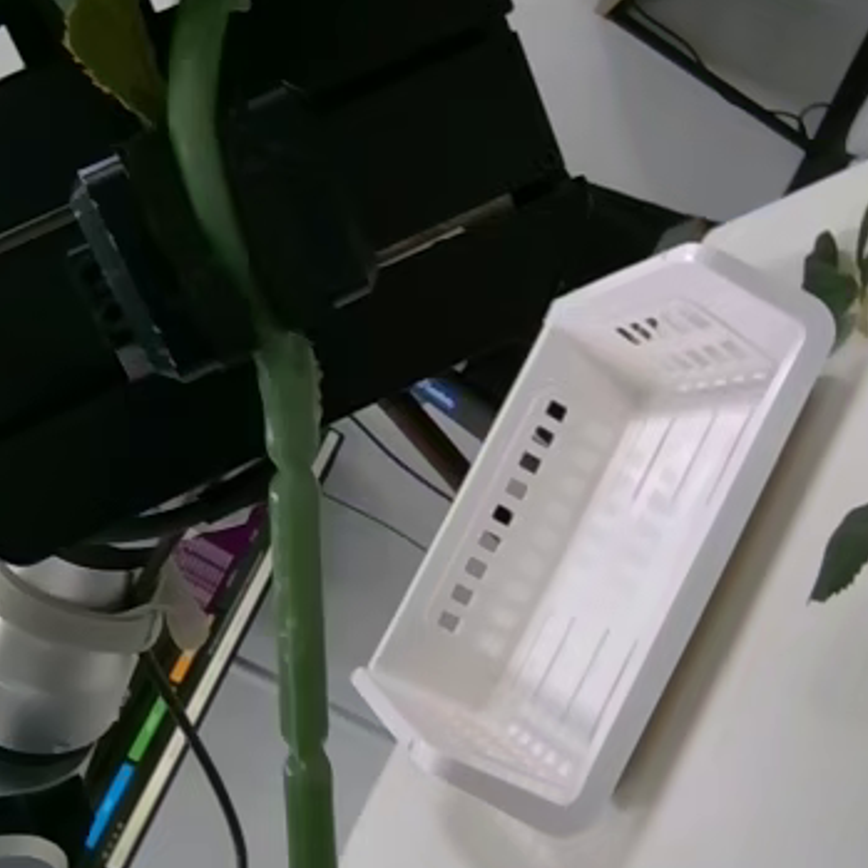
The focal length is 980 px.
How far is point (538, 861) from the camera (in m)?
0.639
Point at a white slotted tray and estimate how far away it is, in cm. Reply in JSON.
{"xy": [640, 438], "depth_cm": 80.1}
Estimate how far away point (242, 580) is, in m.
2.032
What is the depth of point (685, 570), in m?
0.571
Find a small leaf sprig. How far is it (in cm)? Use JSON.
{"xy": [846, 289], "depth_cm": 63.4}
